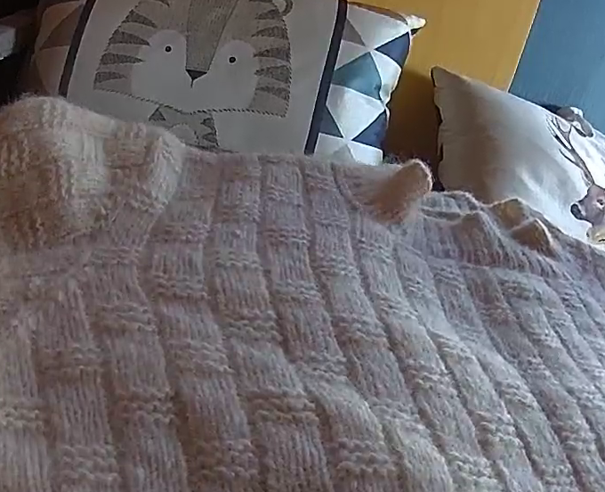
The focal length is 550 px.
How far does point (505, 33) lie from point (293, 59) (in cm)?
38.4

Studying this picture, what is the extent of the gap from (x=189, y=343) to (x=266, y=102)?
1.878 feet

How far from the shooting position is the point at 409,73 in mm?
821

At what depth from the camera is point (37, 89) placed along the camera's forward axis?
2.091 feet

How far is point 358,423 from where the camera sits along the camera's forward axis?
0.142 metres

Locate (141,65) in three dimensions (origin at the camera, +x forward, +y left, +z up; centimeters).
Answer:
(65.1, 20.5, 23.8)

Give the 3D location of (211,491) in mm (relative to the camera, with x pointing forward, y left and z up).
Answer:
(115, 22, -55)

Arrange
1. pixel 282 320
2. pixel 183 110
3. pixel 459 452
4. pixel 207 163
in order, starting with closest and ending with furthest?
pixel 459 452 → pixel 282 320 → pixel 207 163 → pixel 183 110

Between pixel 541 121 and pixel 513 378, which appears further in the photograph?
pixel 541 121

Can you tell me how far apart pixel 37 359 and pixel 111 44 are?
0.607 meters

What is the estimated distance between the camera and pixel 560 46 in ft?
2.809

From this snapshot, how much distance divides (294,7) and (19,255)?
0.617 metres

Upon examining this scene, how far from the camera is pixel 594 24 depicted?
2.809ft

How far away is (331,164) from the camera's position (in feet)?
0.964

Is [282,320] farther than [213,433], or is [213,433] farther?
[282,320]

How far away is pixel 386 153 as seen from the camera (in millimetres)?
844

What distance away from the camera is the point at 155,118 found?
2.175 feet

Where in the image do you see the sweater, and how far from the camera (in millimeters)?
(316, 375), 159 millimeters
